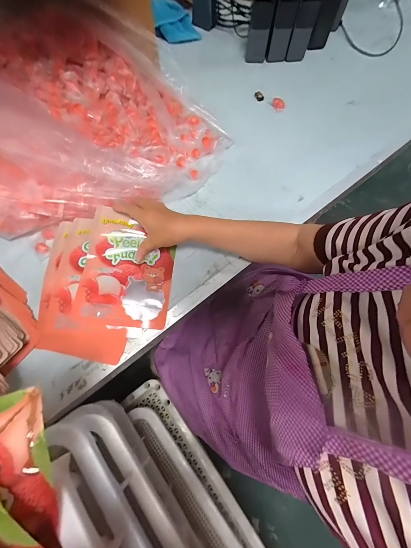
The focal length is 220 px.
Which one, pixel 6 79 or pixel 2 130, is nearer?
pixel 2 130

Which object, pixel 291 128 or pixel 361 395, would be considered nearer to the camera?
pixel 361 395

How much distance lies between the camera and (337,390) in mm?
202

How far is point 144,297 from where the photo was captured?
16.02 inches

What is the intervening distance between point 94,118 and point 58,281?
0.36 metres

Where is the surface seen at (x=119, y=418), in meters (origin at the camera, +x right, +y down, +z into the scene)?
(-0.164, 0.277, 0.442)

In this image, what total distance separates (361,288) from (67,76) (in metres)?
0.68

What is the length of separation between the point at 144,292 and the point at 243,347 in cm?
20.0

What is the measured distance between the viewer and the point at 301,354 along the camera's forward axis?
0.24m

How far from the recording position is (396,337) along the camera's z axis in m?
0.20

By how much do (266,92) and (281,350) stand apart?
0.91m

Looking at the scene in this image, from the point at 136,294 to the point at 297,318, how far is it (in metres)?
0.27

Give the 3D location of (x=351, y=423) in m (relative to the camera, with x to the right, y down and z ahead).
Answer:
(0.124, 0.126, 0.186)

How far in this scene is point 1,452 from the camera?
19.0cm

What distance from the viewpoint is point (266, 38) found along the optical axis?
0.62 metres

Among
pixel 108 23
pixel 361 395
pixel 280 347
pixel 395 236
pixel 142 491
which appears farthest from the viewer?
pixel 108 23

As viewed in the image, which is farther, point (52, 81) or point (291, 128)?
point (291, 128)

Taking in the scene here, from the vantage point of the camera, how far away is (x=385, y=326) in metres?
0.21

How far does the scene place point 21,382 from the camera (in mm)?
378

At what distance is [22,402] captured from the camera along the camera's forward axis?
0.20 meters

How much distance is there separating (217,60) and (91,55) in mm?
398

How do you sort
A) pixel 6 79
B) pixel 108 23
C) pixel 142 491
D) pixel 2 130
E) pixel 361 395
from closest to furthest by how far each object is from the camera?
1. pixel 361 395
2. pixel 142 491
3. pixel 2 130
4. pixel 6 79
5. pixel 108 23

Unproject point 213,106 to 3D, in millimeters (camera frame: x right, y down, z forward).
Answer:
(34, -657, 872)
